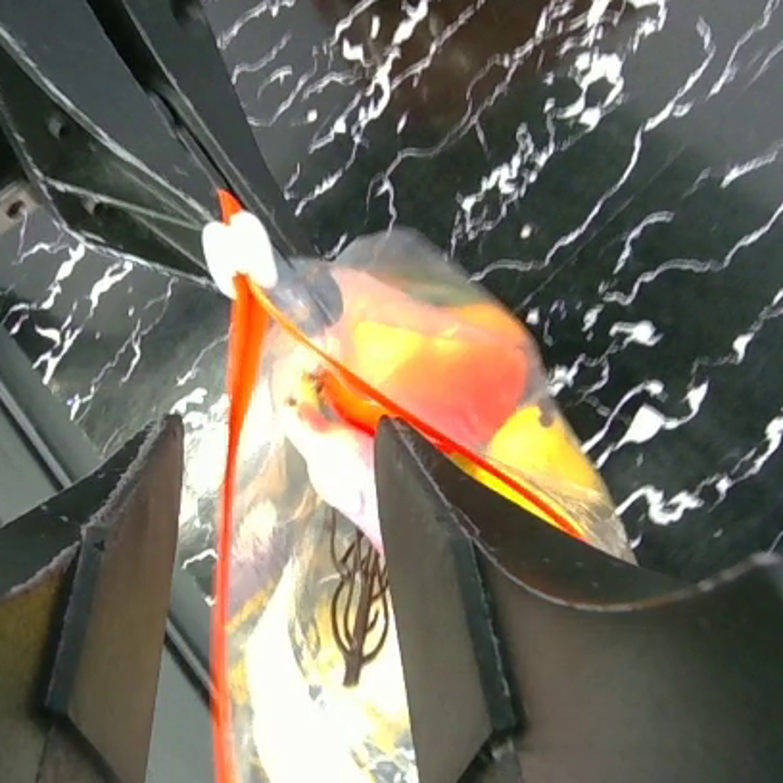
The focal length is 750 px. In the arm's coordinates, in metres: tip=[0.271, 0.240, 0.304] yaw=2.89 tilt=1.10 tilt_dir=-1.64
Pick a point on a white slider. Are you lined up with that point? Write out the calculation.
White slider: at (237, 246)
Spot straight below the gripper: (464, 463)
Offset right in the picture ≈ -0.014 m
Offset up in the picture ≈ 0.043 m
Picture right, in the arm's axes = (cos(yaw), sin(yaw)) = (cos(2.89), sin(2.89)) = (-0.969, 0.249)
Picture up, in the arm's axes = (-sin(yaw), cos(yaw)) = (-0.249, -0.969)
Move = offset right * picture right + offset up * picture up = -0.014 * (-0.969, 0.249) + 0.043 * (-0.249, -0.969) = (0.003, -0.045) m
New position = tip + move = (0.271, 0.240) + (0.003, -0.045) = (0.274, 0.195) m
Length of the move = sqrt(0.003^2 + (-0.045)^2) = 0.045 m
Lined up (within 0.02 m)? 0.045 >= 0.02, so no
